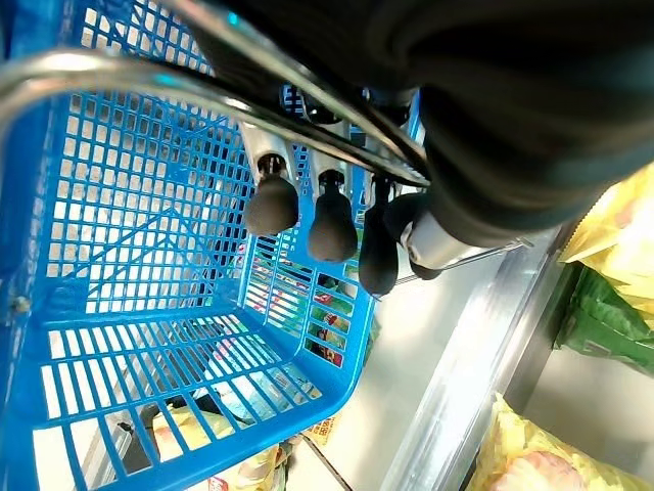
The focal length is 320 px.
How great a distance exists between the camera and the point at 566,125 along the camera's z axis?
0.154 feet

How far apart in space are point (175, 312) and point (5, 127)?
12.63 inches

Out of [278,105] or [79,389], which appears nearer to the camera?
[278,105]

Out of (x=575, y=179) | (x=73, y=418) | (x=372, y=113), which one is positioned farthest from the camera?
(x=73, y=418)

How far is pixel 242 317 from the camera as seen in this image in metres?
0.39

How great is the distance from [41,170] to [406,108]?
0.707ft

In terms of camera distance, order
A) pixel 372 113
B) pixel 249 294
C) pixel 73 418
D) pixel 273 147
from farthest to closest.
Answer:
pixel 249 294, pixel 73 418, pixel 273 147, pixel 372 113

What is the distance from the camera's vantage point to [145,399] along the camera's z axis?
0.23 metres

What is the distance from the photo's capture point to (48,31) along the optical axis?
12.0 cm

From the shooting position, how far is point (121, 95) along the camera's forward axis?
0.912 ft

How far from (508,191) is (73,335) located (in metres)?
0.37

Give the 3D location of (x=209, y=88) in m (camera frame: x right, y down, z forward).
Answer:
(-0.028, -0.040, 0.073)

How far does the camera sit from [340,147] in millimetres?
97

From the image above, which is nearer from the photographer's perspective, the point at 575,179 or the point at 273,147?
the point at 575,179

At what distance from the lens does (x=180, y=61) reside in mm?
282

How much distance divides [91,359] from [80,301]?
0.08m

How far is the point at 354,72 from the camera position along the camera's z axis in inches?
2.56

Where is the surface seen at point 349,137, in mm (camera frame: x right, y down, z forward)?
(6, -47, 120)

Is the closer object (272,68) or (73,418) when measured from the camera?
(272,68)

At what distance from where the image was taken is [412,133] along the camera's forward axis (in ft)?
0.75

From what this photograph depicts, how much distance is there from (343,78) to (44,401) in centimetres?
26.6

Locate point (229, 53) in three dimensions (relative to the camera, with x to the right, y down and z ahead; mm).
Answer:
(-25, -50, 77)

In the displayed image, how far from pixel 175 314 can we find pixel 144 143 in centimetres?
18.1
